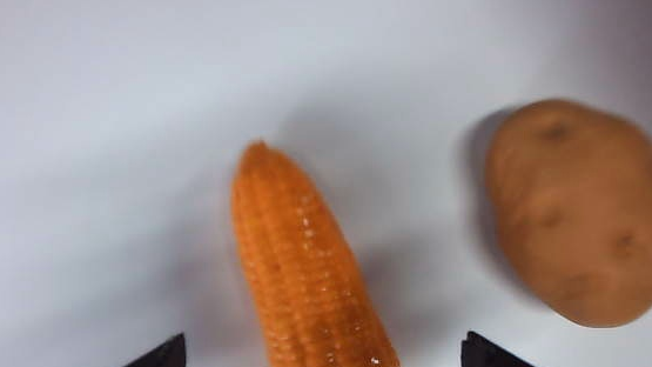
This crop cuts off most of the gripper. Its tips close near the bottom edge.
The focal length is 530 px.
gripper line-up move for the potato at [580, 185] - Right by 9 centimetres; up by 2 centimetres
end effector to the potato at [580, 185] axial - 7 centimetres
